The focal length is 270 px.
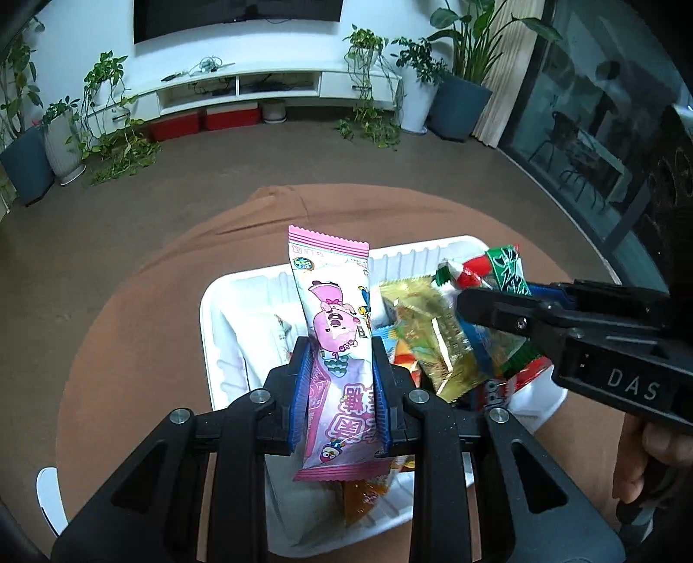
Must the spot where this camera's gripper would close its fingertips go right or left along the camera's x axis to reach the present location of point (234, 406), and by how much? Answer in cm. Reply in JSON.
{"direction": "left", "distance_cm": 3.2}

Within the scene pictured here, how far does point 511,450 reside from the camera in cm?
4.8

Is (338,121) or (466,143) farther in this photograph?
(466,143)

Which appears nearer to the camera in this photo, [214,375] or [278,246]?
[214,375]

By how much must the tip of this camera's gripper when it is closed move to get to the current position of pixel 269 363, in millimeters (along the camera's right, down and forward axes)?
(-39, 15, 15)

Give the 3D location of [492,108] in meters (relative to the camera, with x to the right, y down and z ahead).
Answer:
(1.315, -1.447, 1.663)

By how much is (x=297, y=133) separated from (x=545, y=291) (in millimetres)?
1641

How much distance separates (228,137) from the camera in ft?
4.449

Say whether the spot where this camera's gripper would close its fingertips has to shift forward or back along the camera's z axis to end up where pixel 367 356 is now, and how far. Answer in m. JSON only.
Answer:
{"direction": "back", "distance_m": 0.033}

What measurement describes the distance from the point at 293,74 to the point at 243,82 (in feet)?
1.088

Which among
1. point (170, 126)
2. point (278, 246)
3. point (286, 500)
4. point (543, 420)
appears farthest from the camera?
point (170, 126)

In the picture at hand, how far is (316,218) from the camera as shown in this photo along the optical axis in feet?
0.915

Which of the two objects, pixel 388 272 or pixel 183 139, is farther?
pixel 183 139

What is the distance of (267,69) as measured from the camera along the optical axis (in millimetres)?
1144

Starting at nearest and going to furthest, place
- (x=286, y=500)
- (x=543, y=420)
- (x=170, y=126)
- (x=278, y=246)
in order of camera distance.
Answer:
(x=286, y=500), (x=543, y=420), (x=278, y=246), (x=170, y=126)

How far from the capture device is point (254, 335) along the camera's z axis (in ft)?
0.520

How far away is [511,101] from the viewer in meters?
1.565

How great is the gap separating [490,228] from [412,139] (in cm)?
162.8

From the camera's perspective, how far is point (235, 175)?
3.707 feet

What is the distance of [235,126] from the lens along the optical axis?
1447mm

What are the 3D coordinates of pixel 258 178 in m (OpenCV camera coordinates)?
(-0.366, -0.452, 1.130)

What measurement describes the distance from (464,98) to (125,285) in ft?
6.892

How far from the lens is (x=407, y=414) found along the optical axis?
0.072 meters

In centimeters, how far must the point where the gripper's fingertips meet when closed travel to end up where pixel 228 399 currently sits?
7.7

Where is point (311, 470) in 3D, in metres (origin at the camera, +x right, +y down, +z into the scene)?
(-0.010, 0.068, 0.076)

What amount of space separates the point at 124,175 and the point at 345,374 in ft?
5.462

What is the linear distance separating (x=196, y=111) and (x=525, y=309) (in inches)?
72.55
